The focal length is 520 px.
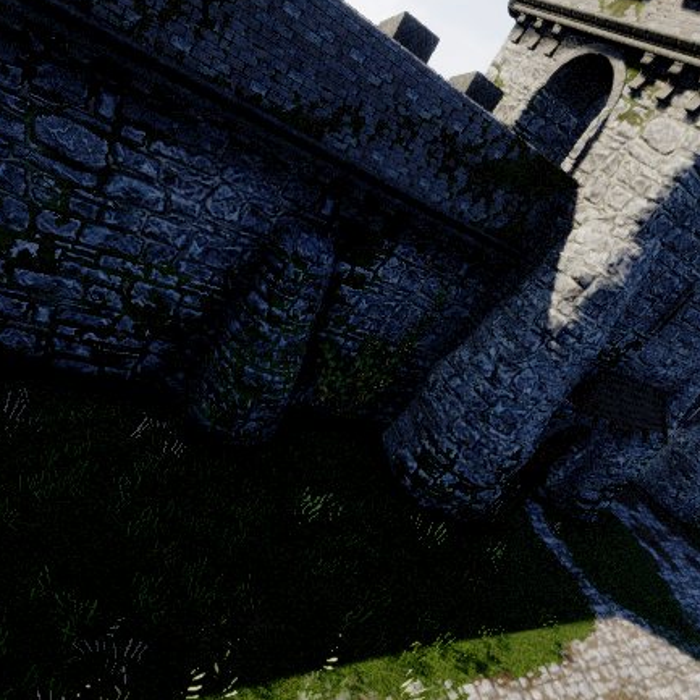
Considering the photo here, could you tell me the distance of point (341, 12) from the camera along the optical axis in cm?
1016

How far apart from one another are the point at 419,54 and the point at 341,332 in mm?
8414

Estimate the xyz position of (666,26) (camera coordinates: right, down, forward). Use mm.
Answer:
(8162, -8302, 12946)

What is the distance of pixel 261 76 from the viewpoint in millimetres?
10420

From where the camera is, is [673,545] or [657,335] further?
[673,545]

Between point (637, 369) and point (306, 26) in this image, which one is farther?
point (637, 369)

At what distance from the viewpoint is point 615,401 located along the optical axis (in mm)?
16559

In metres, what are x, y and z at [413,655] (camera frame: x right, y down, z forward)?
(1.43, 6.82, 11.24)

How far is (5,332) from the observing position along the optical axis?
41.0ft

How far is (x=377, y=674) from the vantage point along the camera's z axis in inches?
415

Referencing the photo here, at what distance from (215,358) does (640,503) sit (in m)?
24.1

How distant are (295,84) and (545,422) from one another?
11.6 m

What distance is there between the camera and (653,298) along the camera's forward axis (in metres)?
14.9

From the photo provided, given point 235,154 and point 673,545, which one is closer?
point 235,154

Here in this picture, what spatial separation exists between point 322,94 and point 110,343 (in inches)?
311

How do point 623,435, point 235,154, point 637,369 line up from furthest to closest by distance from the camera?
1. point 623,435
2. point 637,369
3. point 235,154

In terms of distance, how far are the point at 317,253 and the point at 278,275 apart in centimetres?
111

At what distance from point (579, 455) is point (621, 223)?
9877 millimetres

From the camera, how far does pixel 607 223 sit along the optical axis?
13533 millimetres

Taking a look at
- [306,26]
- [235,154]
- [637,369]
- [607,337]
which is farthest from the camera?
[637,369]

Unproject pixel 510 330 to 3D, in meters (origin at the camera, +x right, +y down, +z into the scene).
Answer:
(4.72, -0.56, 14.84)

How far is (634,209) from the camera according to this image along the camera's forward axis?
13.1 meters

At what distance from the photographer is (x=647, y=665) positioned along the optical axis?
15035mm
